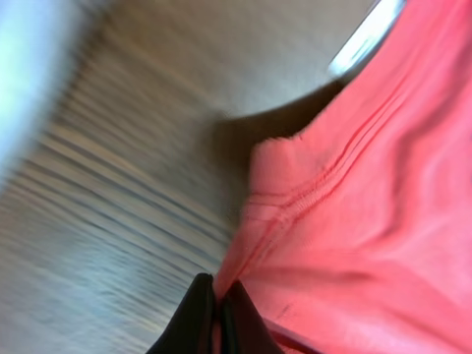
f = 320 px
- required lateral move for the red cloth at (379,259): right
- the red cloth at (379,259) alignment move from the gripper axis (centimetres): 7.5 to the right, 2.6 down
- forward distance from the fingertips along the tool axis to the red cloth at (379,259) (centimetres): 4.5
